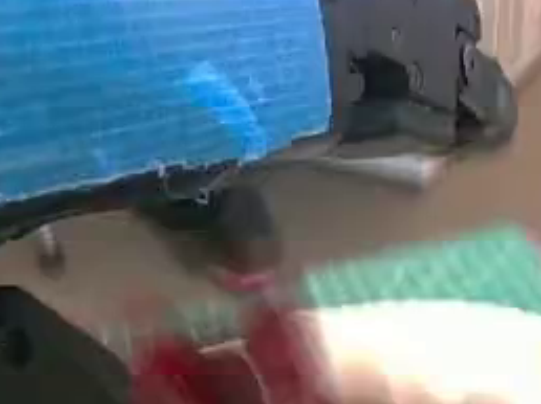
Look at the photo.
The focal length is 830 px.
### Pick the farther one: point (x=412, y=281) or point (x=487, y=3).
point (x=487, y=3)

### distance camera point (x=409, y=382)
around 29.0 centimeters

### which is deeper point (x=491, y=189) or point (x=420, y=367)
point (x=491, y=189)

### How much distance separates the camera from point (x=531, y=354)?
around 27.0 centimeters

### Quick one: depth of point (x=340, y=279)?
around 40.5 centimeters

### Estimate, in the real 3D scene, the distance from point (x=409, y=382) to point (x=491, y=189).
around 162.6 centimeters

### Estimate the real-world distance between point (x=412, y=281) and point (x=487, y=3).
around 165.5 centimeters

